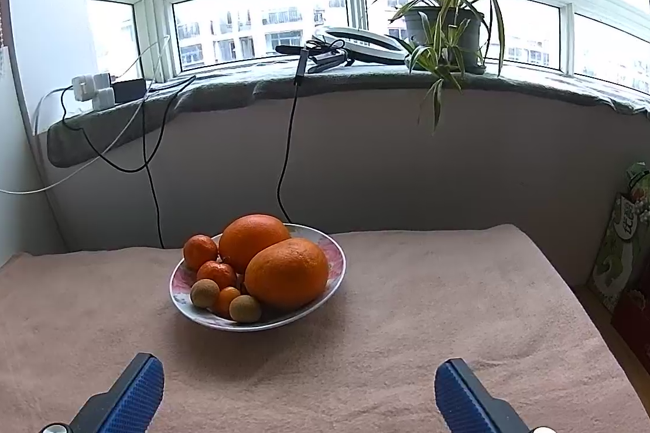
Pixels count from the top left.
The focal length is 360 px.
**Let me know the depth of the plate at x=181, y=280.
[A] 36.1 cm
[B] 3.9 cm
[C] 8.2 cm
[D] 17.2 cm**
A

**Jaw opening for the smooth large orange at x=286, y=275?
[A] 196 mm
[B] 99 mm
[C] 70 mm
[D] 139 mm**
C

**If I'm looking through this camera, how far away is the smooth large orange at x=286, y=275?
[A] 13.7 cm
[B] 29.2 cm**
B

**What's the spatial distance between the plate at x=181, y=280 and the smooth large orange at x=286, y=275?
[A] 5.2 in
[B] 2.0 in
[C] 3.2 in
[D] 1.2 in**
A

